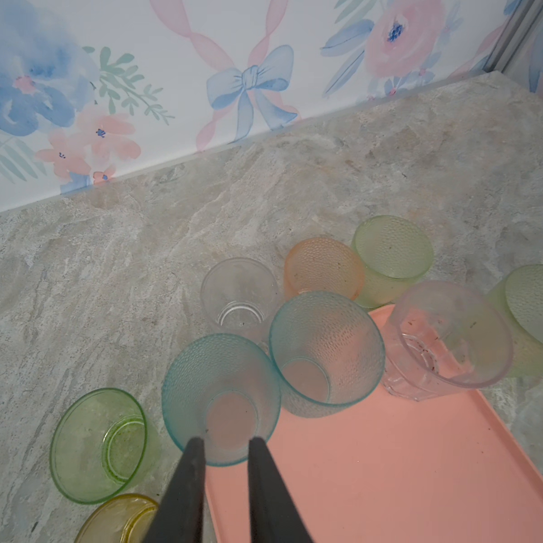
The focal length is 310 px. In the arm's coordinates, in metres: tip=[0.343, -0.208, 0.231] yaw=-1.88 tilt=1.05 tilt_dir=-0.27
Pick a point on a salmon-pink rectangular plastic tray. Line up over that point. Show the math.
Salmon-pink rectangular plastic tray: pixel (397, 470)
Where the gripper would land: (243, 480)
Error right in the image ≈ 0.137 m
Error up in the image ≈ 0.005 m
Image right, in the arm's axes = (cos(yaw), sin(yaw)) = (cos(-1.88), sin(-1.88)) = (-0.304, -0.953)
Image up, in the arm's axes = (-sin(yaw), cos(yaw)) = (0.953, -0.304)
Move = error right × image right + error up × image up = 0.137 × (-0.304, -0.953) + 0.005 × (0.953, -0.304) = (-0.037, -0.132) m
New position = tip + move = (0.343, -0.208) + (-0.037, -0.132) = (0.306, -0.340) m
Length of the move = √((-0.037)² + (-0.132)²) = 0.137 m
Lined up before the move (within 0.02 m)? 0.137 ≥ 0.02, so no
